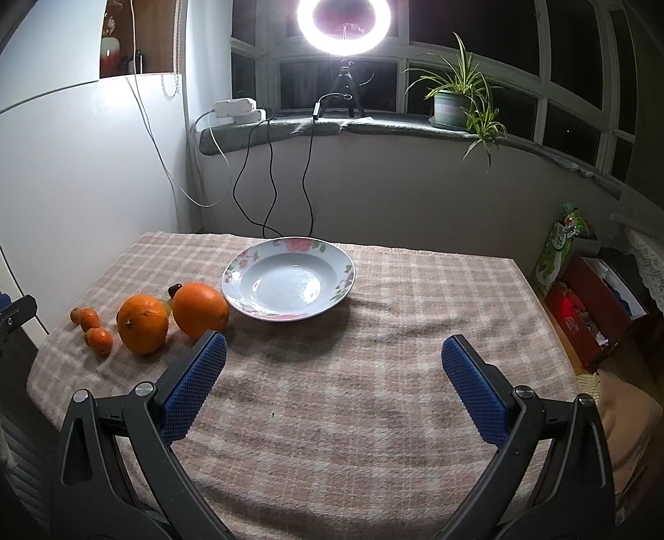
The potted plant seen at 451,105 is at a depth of 55 cm.
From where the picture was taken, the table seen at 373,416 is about 21 cm away.
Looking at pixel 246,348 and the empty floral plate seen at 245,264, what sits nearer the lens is pixel 246,348.
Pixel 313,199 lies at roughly 70 cm from the camera.
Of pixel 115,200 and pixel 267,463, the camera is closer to pixel 267,463.
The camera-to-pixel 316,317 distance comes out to 32 cm.
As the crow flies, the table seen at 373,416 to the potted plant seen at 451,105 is 73 cm.
